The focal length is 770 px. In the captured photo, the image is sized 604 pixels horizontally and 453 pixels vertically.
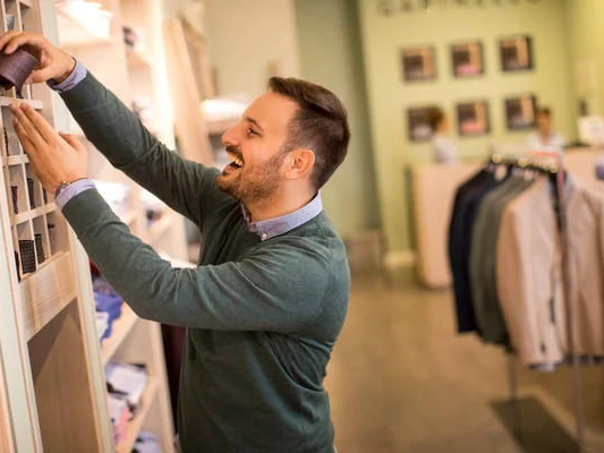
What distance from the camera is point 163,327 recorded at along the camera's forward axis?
9.89ft

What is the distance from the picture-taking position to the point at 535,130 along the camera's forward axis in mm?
8394

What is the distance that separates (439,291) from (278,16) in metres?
3.17

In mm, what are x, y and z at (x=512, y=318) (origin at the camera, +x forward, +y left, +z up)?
(3275, -901, -395)

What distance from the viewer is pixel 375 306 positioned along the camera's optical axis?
21.2 ft

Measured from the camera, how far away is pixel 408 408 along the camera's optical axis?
397 centimetres

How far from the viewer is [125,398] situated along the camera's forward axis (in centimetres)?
243

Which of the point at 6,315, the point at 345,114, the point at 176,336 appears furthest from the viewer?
the point at 176,336

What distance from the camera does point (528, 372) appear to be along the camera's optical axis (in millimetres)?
4482

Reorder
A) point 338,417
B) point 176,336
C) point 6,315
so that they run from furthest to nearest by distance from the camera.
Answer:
1. point 338,417
2. point 176,336
3. point 6,315

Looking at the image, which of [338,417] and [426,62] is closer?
[338,417]

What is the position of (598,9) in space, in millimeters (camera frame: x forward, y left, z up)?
(7363, -2857, 2088)

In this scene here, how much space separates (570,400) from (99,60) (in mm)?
2916

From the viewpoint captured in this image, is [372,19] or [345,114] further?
[372,19]

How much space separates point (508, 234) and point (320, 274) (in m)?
1.92

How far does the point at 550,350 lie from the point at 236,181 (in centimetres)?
205

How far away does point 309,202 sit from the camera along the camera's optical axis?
172cm

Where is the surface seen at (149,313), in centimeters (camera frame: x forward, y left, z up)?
(143, 28, -16)

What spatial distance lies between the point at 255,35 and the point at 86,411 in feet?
20.8

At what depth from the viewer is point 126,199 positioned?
2.44m

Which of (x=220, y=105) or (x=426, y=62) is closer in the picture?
(x=220, y=105)

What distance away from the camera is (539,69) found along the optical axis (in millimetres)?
8409

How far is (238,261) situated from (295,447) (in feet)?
1.41
